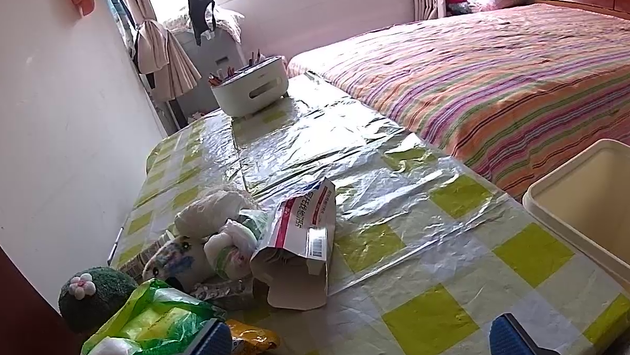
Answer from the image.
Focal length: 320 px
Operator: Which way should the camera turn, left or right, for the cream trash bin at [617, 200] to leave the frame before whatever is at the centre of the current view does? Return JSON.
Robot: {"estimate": "left"}
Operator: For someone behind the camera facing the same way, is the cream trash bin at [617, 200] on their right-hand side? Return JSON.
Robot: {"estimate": "yes"}
